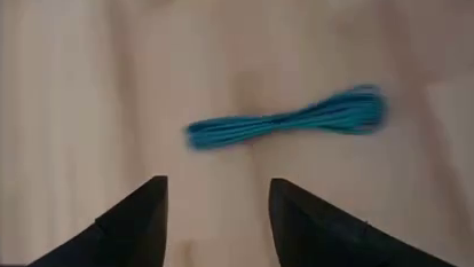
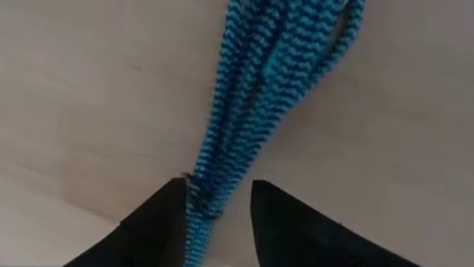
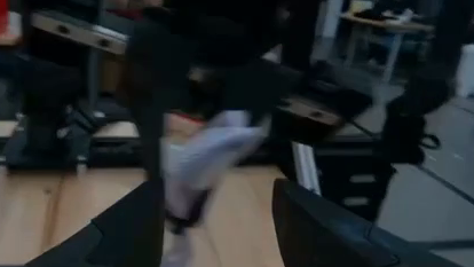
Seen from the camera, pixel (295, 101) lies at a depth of 21 cm.
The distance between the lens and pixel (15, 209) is 42 cm.
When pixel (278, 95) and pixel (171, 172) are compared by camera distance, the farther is pixel (278, 95).
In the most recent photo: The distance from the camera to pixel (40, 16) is 17 cm.
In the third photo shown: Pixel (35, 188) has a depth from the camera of 46 cm.
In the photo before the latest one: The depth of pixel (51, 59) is 12 cm.
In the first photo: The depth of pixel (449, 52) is 28 cm.
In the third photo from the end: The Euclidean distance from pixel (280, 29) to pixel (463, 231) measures 20 cm.
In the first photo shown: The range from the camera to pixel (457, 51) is 27 cm.
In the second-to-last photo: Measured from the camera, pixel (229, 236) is 13 cm away.
